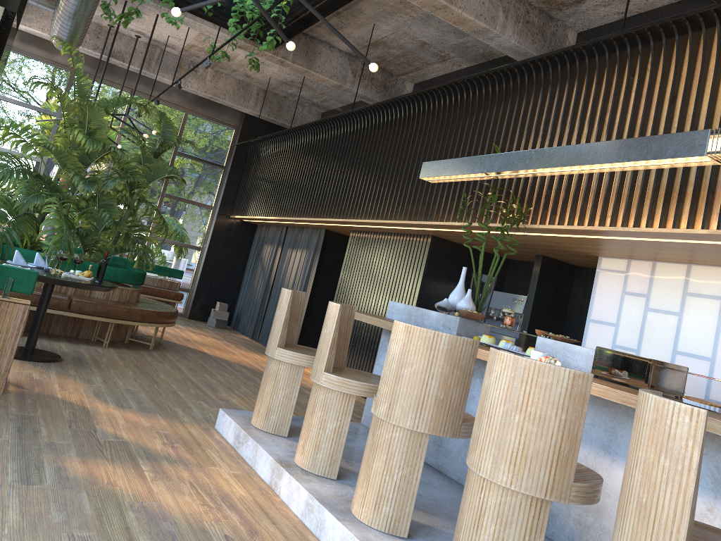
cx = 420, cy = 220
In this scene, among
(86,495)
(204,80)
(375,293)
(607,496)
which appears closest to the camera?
(86,495)

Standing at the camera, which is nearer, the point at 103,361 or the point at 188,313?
the point at 103,361

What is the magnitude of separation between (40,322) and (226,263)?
21.0ft

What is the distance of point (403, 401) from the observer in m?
3.02

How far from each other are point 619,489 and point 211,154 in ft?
34.5

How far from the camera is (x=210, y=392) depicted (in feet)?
19.0

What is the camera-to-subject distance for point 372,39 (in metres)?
8.19

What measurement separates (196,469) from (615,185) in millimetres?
3348

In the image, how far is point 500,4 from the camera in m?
6.16

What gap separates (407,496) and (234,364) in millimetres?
5241

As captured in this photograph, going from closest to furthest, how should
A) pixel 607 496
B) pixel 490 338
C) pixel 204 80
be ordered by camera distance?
pixel 607 496, pixel 490 338, pixel 204 80

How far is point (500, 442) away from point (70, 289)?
6.18 m

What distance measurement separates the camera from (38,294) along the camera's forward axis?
6346 mm

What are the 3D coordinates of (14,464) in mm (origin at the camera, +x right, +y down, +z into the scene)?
(-2013, 1212, 3104)

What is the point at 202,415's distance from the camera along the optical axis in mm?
4906

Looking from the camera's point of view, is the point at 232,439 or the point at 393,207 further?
the point at 393,207

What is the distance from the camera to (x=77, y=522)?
2656mm

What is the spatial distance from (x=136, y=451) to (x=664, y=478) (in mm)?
3116

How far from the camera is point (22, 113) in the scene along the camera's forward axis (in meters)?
10.3

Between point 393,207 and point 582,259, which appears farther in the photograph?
point 393,207

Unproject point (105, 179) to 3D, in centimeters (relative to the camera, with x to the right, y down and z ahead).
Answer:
(-365, -47, 724)

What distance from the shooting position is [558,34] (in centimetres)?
660

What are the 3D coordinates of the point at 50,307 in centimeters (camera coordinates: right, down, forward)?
(-379, 89, 641)
